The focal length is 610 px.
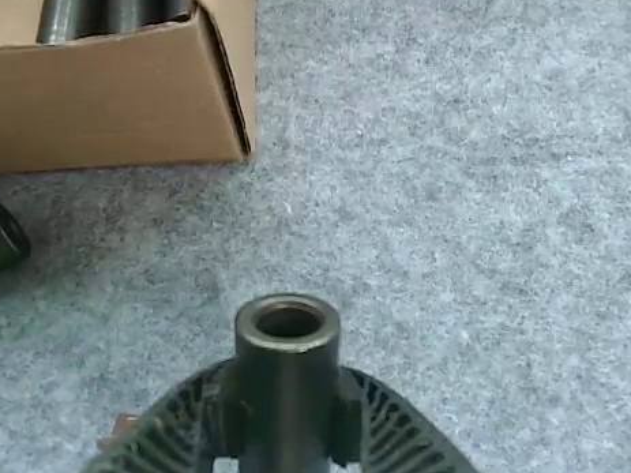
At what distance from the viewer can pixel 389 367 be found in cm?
17.0

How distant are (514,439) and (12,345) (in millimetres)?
145

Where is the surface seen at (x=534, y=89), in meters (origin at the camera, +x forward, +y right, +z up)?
(0.200, 0.072, 0.048)

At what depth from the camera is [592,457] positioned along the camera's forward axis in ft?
0.51

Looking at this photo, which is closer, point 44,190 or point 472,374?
point 472,374

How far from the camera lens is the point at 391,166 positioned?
0.20m

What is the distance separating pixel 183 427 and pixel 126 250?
102 millimetres

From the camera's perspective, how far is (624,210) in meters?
0.18

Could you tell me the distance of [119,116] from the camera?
0.538 feet

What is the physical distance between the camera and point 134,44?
13.7 centimetres

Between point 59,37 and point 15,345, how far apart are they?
9.0 cm

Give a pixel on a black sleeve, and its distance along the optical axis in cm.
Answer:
(286, 391), 10.4 cm

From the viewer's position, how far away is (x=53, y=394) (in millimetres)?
178

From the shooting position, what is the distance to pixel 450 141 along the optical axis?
7.74 inches

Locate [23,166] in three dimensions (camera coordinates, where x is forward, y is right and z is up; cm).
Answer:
(18.8, -8.4, 2.0)

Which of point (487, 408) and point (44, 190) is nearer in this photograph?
point (487, 408)

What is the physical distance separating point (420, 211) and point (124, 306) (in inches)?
3.67
